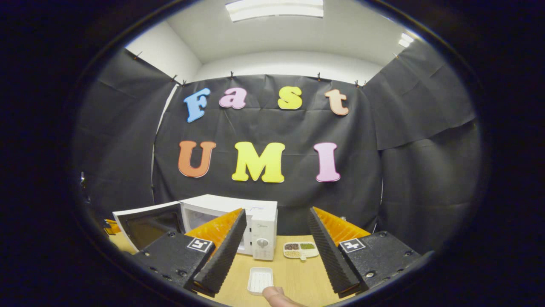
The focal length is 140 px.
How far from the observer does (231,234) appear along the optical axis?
9.0cm

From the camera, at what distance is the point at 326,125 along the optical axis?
919 mm

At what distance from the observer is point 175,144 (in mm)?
806

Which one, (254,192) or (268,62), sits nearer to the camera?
(254,192)

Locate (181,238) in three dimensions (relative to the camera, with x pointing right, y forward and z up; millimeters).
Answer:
(-65, 61, -65)

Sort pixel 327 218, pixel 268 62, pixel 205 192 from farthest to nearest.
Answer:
1. pixel 268 62
2. pixel 205 192
3. pixel 327 218

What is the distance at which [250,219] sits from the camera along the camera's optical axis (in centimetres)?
45.3

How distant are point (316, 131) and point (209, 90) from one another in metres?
0.93

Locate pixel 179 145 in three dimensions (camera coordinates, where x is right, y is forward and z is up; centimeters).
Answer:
(-68.2, 81.7, 9.1)

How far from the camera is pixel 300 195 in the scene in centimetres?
82.9

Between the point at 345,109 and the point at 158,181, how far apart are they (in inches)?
61.55

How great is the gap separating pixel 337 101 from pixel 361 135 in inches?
14.50

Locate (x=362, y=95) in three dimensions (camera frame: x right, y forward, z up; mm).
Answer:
(788, 896, 604)

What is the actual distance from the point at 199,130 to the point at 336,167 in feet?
3.31

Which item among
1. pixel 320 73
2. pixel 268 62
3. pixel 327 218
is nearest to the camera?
pixel 327 218

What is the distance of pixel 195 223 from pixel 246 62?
181.1cm

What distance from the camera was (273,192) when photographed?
855 mm

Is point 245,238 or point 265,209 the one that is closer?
point 245,238

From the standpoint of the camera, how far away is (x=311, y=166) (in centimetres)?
86.9

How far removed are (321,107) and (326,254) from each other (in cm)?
106.9

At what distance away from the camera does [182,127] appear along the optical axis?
839mm

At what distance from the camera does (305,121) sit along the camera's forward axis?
3.093ft

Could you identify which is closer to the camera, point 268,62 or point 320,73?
point 320,73
